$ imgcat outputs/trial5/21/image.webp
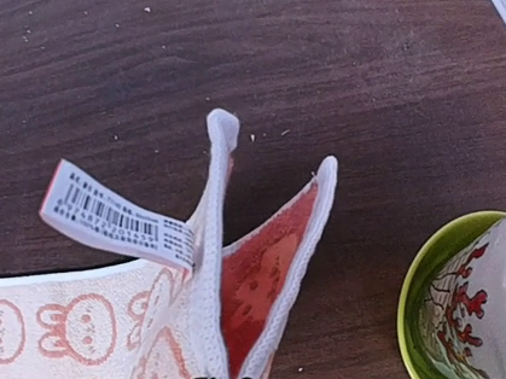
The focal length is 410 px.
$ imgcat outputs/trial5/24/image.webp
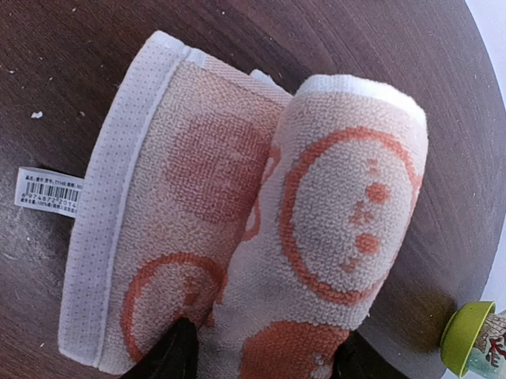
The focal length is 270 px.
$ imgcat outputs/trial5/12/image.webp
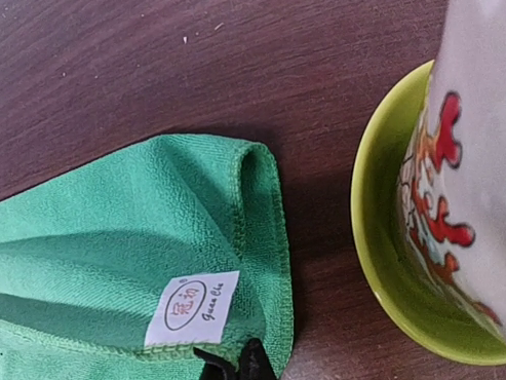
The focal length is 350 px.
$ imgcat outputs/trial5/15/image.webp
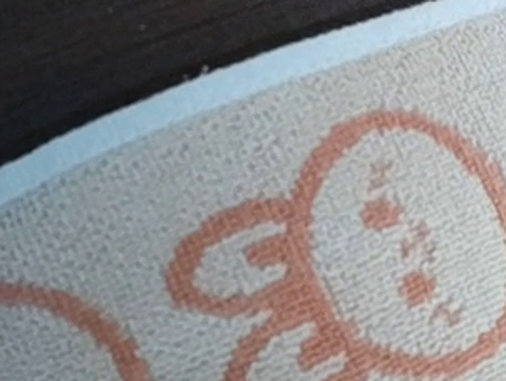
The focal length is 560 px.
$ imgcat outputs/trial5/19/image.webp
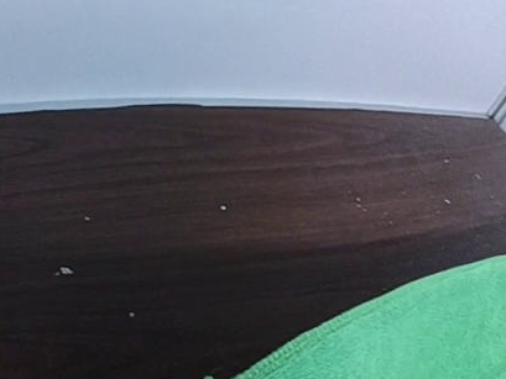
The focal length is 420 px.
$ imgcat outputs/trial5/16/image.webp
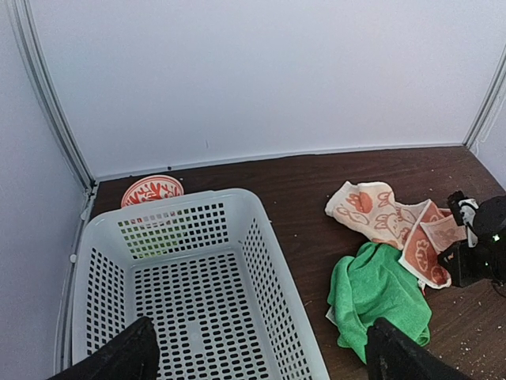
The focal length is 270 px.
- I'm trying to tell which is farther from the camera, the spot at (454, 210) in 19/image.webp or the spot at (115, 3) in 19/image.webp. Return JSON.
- {"answer": "spot at (454, 210) in 19/image.webp"}
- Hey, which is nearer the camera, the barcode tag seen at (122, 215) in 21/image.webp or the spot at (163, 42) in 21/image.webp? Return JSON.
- {"answer": "barcode tag seen at (122, 215) in 21/image.webp"}
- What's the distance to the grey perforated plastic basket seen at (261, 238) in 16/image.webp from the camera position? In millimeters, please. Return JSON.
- {"answer_mm": 352}
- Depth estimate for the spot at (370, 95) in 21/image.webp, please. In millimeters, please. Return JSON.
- {"answer_mm": 296}
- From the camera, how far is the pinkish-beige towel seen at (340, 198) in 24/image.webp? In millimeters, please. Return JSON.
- {"answer_mm": 69}
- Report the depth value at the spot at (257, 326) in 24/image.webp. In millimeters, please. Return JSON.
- {"answer_mm": 72}
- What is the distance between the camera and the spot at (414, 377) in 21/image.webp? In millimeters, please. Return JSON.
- {"answer_mm": 183}
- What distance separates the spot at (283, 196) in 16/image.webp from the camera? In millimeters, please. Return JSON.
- {"answer_mm": 529}
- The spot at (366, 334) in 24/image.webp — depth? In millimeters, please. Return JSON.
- {"answer_mm": 170}
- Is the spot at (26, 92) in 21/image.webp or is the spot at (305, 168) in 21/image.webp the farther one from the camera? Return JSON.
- {"answer": "spot at (26, 92) in 21/image.webp"}
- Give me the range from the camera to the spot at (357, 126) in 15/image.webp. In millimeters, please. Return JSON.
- {"answer_mm": 103}
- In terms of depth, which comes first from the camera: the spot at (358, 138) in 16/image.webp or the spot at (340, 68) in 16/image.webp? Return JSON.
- {"answer": "spot at (340, 68) in 16/image.webp"}
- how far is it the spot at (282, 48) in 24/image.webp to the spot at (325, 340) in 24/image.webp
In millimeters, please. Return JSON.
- {"answer_mm": 129}
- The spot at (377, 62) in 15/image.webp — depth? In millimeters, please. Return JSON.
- {"answer_mm": 109}
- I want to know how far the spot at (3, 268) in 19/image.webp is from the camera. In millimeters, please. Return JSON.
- {"answer_mm": 243}
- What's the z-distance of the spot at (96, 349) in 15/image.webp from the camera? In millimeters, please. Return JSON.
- {"answer_mm": 85}
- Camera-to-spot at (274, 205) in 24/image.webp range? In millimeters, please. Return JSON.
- {"answer_mm": 77}
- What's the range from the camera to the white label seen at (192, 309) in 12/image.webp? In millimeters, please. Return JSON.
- {"answer_mm": 114}
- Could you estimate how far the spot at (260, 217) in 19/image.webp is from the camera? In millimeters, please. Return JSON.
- {"answer_mm": 349}
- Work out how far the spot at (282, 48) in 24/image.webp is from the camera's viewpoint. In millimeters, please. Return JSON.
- {"answer_mm": 125}
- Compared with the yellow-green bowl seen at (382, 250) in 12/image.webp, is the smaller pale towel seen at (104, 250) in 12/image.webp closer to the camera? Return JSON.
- {"answer": false}
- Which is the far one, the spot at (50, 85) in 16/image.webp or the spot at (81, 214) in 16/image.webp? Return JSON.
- {"answer": "spot at (81, 214) in 16/image.webp"}
